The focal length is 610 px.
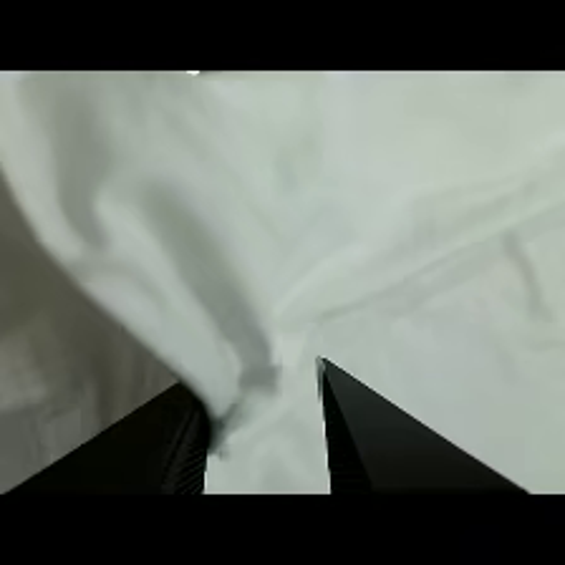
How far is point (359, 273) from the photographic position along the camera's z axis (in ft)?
1.039

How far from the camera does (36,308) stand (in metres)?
0.212

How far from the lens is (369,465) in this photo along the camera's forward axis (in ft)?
0.444

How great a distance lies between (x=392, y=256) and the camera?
329 millimetres

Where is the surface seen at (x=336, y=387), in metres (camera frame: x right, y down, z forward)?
(0.018, 0.024, 0.153)

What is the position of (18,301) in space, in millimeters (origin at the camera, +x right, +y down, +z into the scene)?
(-84, 3, 208)

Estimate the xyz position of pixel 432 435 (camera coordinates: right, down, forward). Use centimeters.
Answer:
(3.6, 3.0, 12.9)

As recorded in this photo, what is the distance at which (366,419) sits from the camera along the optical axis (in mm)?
137

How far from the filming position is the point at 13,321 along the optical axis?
8.19 inches

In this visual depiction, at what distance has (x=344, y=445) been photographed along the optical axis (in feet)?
0.490

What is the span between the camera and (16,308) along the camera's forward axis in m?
0.208

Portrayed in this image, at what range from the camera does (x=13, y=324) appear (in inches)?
8.19
